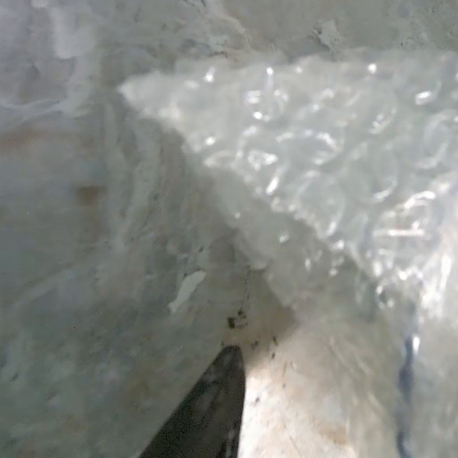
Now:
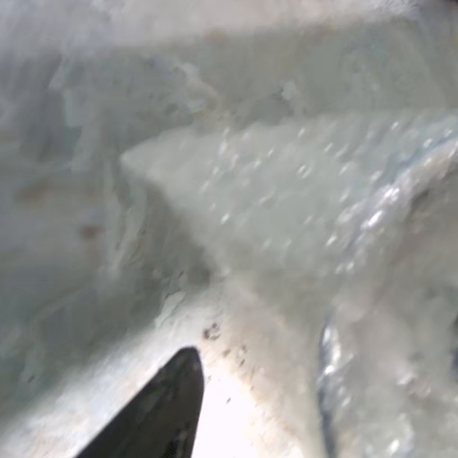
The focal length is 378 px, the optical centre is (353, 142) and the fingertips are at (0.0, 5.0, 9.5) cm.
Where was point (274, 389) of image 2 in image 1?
[308, 387]
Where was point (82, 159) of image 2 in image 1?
[77, 101]
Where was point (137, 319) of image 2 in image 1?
[148, 303]
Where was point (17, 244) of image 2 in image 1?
out of view
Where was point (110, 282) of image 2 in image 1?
[114, 256]
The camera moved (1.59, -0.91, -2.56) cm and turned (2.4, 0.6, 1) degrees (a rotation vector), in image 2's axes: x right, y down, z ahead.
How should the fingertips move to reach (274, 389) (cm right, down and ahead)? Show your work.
Match in image 1: (308, 387)
Lens distortion: small
Without the rotation = (308, 387) rotated by (-2.4, -0.6, -1) degrees = (307, 411)
Disparity in x = 307 - 274 = 33 px
Pixels from centre = 307 - 353 = -46 px
Depth = (focal length * move right - pixels from centre * move ahead) / disparity = (378 * 1.59 - (-46) * (-2.56)) / 33 = (601.02 - 117.76) / 33 = 483.26 / 33 = 14.6 cm
Right of the camera: about -3.1 cm
Down from the camera: about 8.9 cm
Offset = (right, down, depth) - fingertips = (-3.1, 8.9, 14.6) - (0.0, 5.0, 9.5) = (-3.1, 3.9, 5.1) cm
Between the fingers? no
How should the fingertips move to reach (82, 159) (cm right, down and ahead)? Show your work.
Match in image 1: (77, 101)
Lens distortion: small
Without the rotation = (77, 101) rotated by (-2.4, -0.6, -1) degrees = (71, 122)
Disparity in y = 122 - 159 = -37 px
Pixels from centre = 122 - 142 = -20 px
Depth = (focal length * move down - pixels from centre * move ahead) / disparity = (378 * (-0.91) - (-20) * (-2.56)) / (-37) = (-343.98 - 51.2) / (-37) = -395.18 / (-37) = 10.7 cm
Right of the camera = (x - centre x) * depth / focal length = (82 - 353) * 10.7 / 378 = -7.7 cm
Down from the camera = (y - centre y) * depth / focal length = (159 - 142) * 10.7 / 378 = 0.5 cm
Offset = (right, down, depth) - fingertips = (-7.7, 0.5, 10.7) - (0.0, 5.0, 9.5) = (-7.7, -4.5, 1.2) cm
Between the fingers? no
